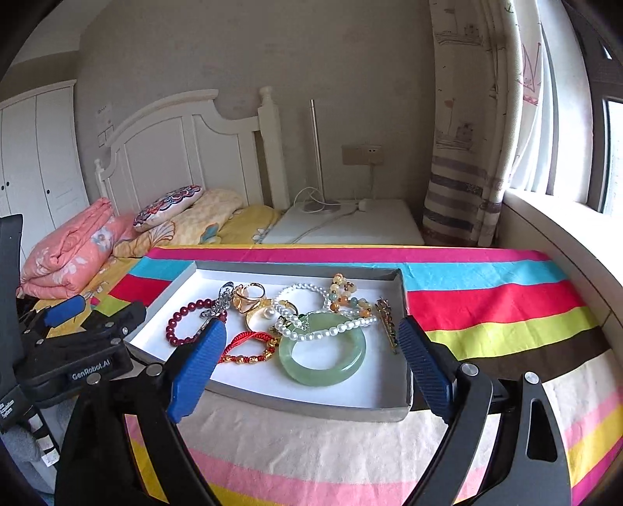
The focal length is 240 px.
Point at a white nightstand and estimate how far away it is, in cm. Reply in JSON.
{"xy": [386, 222], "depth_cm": 79.9}
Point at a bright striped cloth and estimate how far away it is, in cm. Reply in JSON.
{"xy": [505, 310], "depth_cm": 21.1}
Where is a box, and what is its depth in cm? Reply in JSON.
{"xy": [379, 392], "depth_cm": 16.6}
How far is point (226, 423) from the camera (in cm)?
15.1
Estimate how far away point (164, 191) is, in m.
1.17
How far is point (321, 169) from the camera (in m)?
1.01
